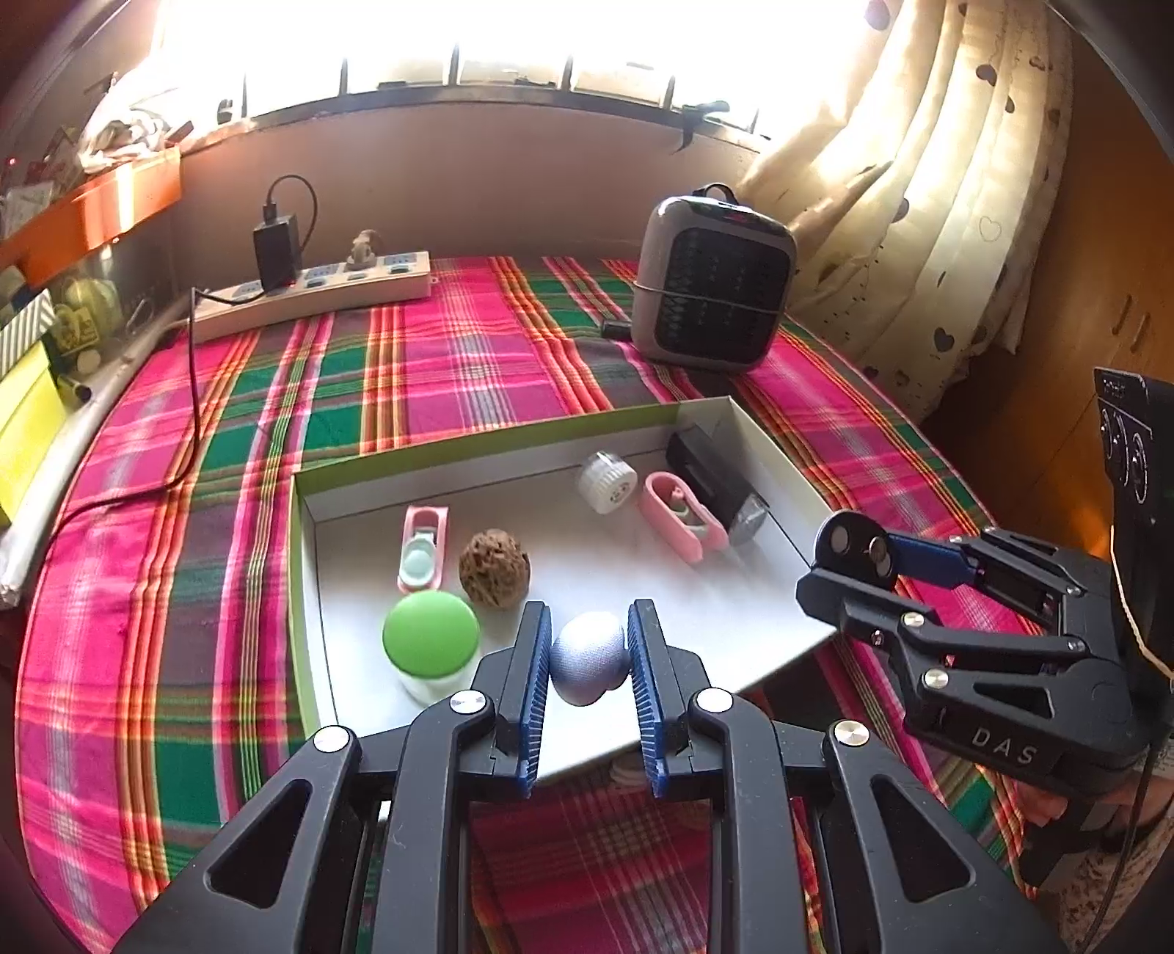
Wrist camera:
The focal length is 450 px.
The estimated width of the brown wrinkled walnut-like ball is 2.8 cm.
The distance of the brown wrinkled walnut-like ball located at (495,564) from the white power strip located at (401,276) is about 32.0 cm.
Depth comparison of the brown wrinkled walnut-like ball and the white power strip: the farther is the white power strip.
